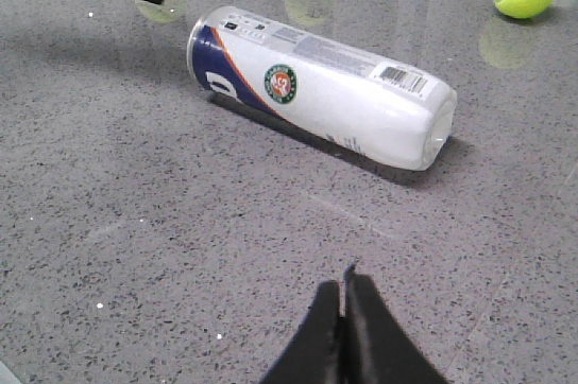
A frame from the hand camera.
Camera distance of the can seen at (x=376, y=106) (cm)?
I'd estimate 35.0 cm.
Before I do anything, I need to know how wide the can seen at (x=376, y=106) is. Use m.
0.069 m wide.
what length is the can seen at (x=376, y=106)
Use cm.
I'd say 21.5 cm.
